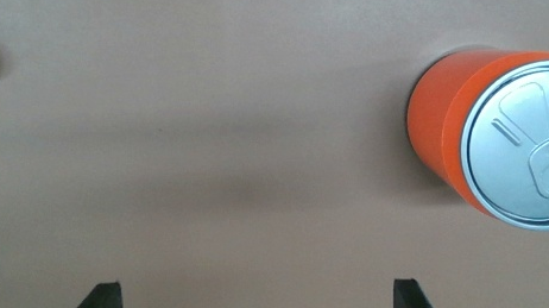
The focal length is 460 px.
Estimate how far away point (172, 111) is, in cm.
65.3
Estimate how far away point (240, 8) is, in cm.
62.7
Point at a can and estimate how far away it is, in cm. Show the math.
Location: (528, 132)
Opposite edges: (522, 51), (522, 226)
Apparent size = 226 − 51 = 175 px
Actual size ≈ 17.0 cm
Depth = focal length × actual size / apparent size = 460 × 17.0 / 175 = 44.7 cm
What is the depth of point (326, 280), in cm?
68.2
